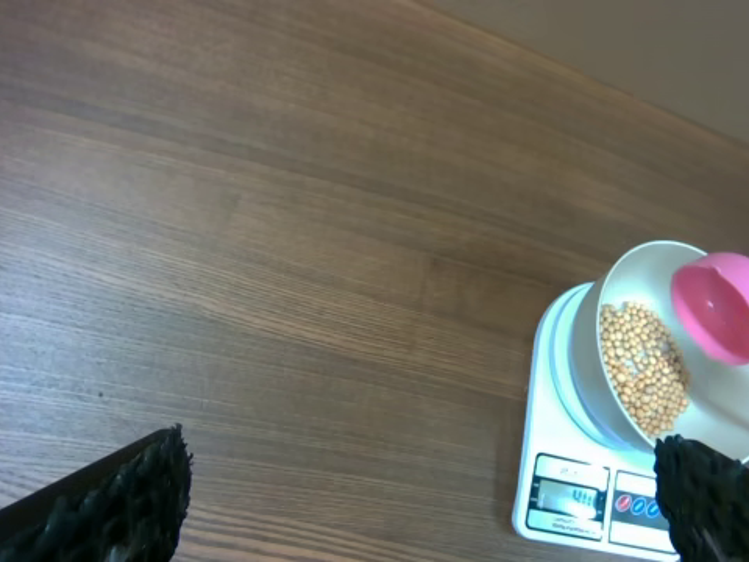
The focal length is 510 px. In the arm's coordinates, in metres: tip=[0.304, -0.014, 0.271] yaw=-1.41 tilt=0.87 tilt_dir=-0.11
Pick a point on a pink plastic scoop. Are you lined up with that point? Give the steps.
Pink plastic scoop: at (726, 294)
Spot straight below the gripper: (308, 472)
Gap right in the image ≈ 0.237 m
Gap up in the image ≈ 0.107 m
Image right, in the arm's axes = (cos(yaw), sin(yaw)) = (cos(-1.41), sin(-1.41)) = (0.160, -0.987)
Image up, in the arm's axes = (-sin(yaw), cos(yaw)) = (0.987, 0.160)
Move = gap right · image right + gap up · image up = 0.237 · (0.160, -0.987) + 0.107 · (0.987, 0.160) = (0.144, -0.217) m
Goal = tip + move = (0.304, -0.014) + (0.144, -0.217) = (0.448, -0.231) m
Distance to move = √(0.144² + (-0.217)²) = 0.260 m
Lined up (within 0.02 m)? 0.260 ≥ 0.02, so no
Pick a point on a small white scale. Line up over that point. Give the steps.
Small white scale: at (584, 506)
Spot straight below the gripper: (308, 472)
Gap right in the image ≈ 0.208 m
Gap up in the image ≈ -0.023 m
Image right, in the arm's axes = (cos(yaw), sin(yaw)) = (cos(-1.41), sin(-1.41)) = (0.160, -0.987)
Image up, in the arm's axes = (-sin(yaw), cos(yaw)) = (0.987, 0.160)
Move = gap right · image right + gap up · image up = 0.208 · (0.160, -0.987) + (-0.023) · (0.987, 0.160) = (0.011, -0.209) m
Goal = tip + move = (0.304, -0.014) + (0.011, -0.209) = (0.315, -0.223) m
Distance to move = √(0.011² + (-0.209)²) = 0.209 m
Lined up already (within 0.02 m)? 0.209 ≥ 0.02, so no
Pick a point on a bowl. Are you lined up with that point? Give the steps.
Bowl: at (726, 419)
Spot straight below the gripper: (308, 472)
Gap right in the image ≈ 0.310 m
Gap up in the image ≈ 0.042 m
Image right, in the arm's axes = (cos(yaw), sin(yaw)) = (cos(-1.41), sin(-1.41)) = (0.160, -0.987)
Image up, in the arm's axes = (-sin(yaw), cos(yaw)) = (0.987, 0.160)
Move = gap right · image right + gap up · image up = 0.310 · (0.160, -0.987) + 0.042 · (0.987, 0.160) = (0.091, -0.299) m
Goal = tip + move = (0.304, -0.014) + (0.091, -0.299) = (0.395, -0.313) m
Distance to move = √(0.091² + (-0.299)²) = 0.313 m
Lined up (within 0.02 m)? 0.313 ≥ 0.02, so no
